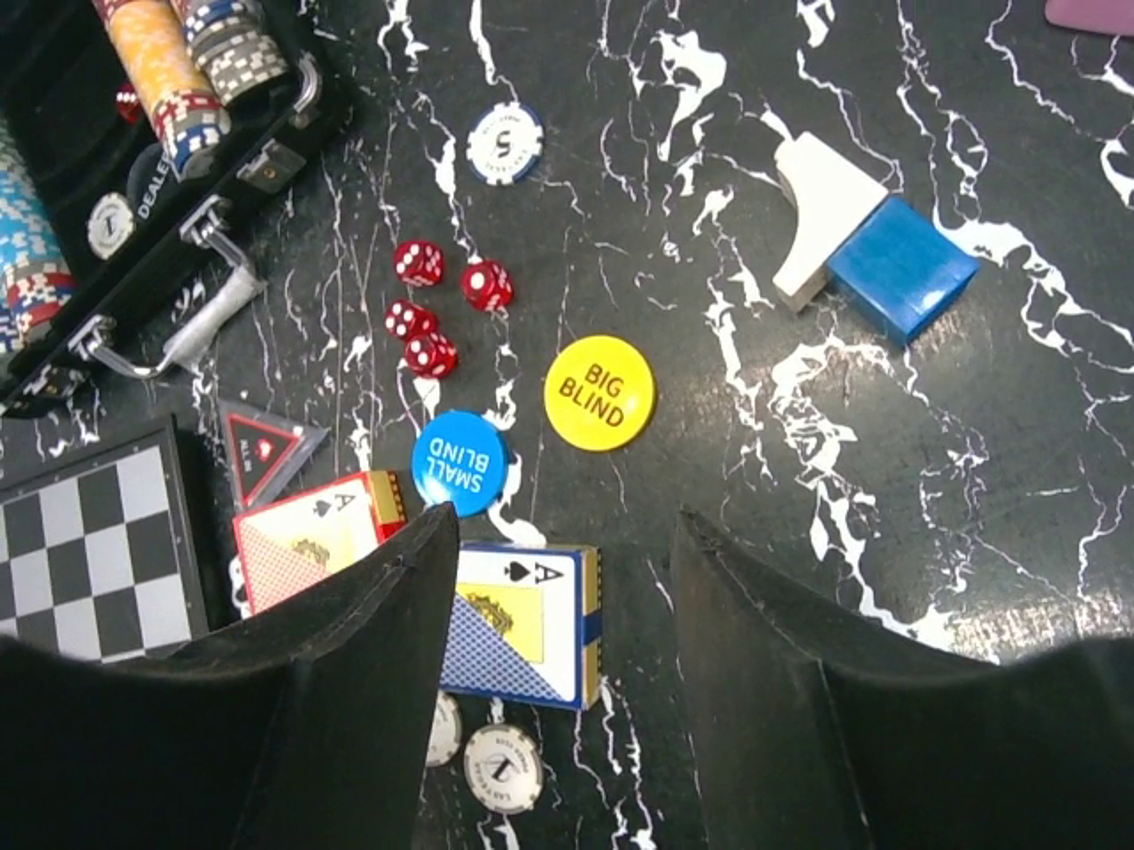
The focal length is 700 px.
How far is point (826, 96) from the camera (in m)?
0.279
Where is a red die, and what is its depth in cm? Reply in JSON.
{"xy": [419, 264], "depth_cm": 32.8}
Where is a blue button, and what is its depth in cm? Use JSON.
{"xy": [458, 461], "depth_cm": 32.9}
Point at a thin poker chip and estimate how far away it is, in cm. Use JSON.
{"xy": [505, 140], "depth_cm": 33.0}
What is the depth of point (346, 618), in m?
0.085
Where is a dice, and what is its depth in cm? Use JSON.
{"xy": [408, 319], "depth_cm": 32.8}
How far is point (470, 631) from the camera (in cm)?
30.6
